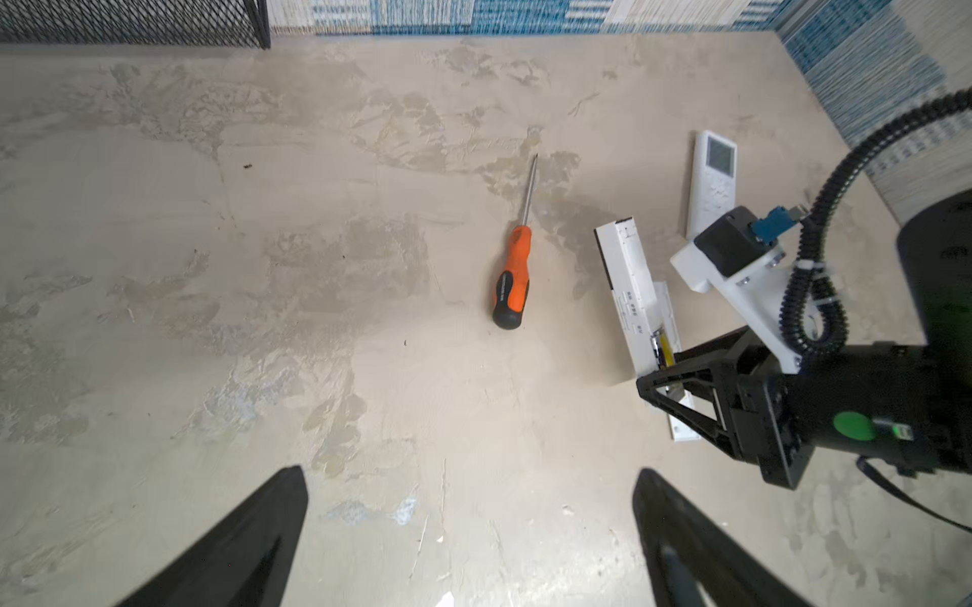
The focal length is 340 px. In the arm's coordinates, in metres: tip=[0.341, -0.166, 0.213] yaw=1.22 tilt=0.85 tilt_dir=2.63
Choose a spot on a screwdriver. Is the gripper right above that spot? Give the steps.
Screwdriver: at (514, 279)
Spot straight below the gripper: (420, 453)
Gap right in the picture: about 0.076 m
Gap up in the picture: about 0.134 m
Picture right, in the arm's axes = (cos(yaw), sin(yaw)) = (cos(1.22), sin(1.22)) = (0.344, 0.939)
Picture up, in the arm's axes = (-sin(yaw), cos(yaw)) = (-0.939, 0.344)
Move = gap right * picture right + gap up * picture up = 0.076 * (0.344, 0.939) + 0.134 * (-0.939, 0.344) = (-0.100, 0.117) m
New position = tip + move = (0.341, -0.166) + (-0.100, 0.117) = (0.241, -0.049) m
Distance to move = sqrt((-0.100)^2 + 0.117^2) = 0.154 m
Lined up (within 0.02 m)? 0.154 >= 0.02, so no
